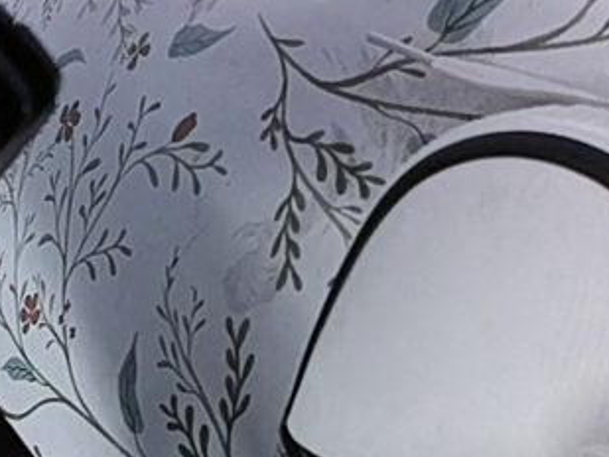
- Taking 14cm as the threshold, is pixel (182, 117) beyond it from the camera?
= Yes.
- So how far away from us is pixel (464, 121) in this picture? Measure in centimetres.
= 13.5
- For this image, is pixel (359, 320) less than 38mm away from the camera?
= No.
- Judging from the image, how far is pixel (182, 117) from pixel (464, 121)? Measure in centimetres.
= 9.8
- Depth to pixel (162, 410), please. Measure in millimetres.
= 169
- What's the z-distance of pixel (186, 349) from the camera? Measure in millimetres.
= 170
